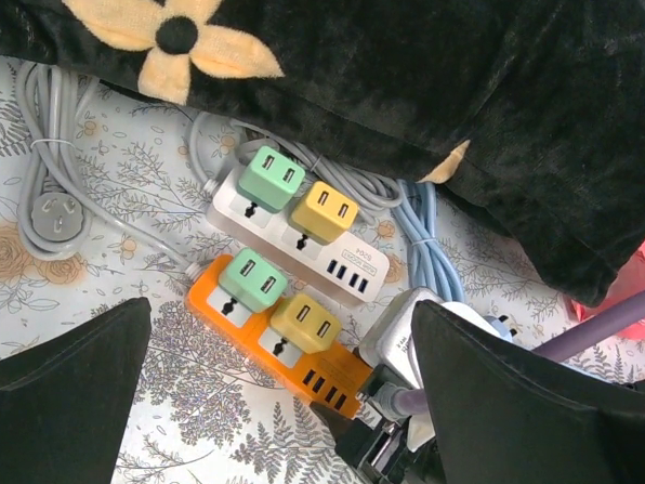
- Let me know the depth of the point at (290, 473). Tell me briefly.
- The point at (290, 473) sits 0.354 meters from the camera.
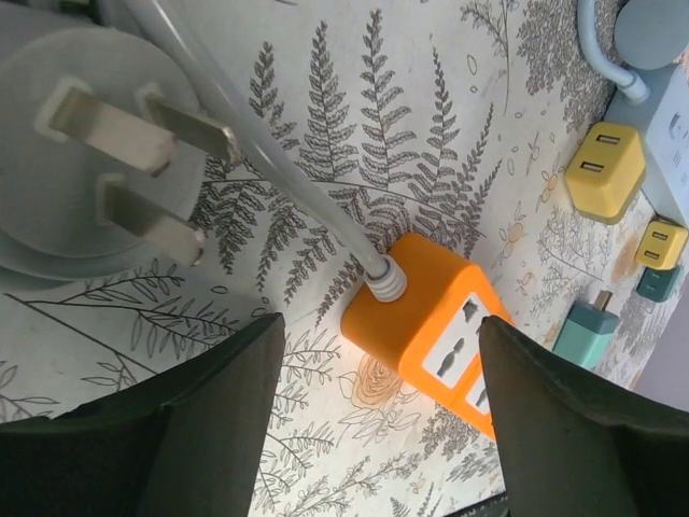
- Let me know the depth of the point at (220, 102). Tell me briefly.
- The point at (220, 102) sits 0.085 meters from the camera.
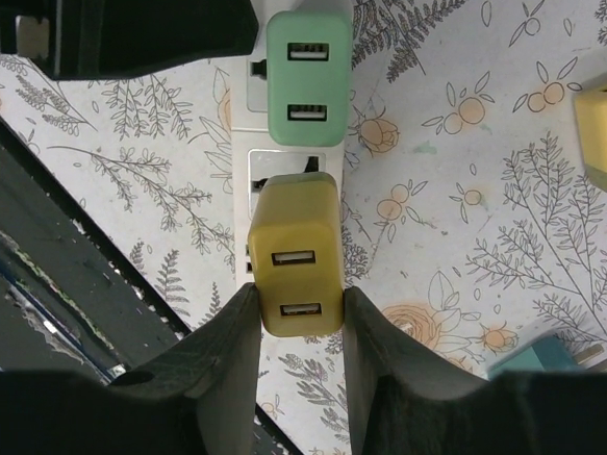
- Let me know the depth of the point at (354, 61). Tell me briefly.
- The point at (354, 61) sits 0.206 meters from the camera.
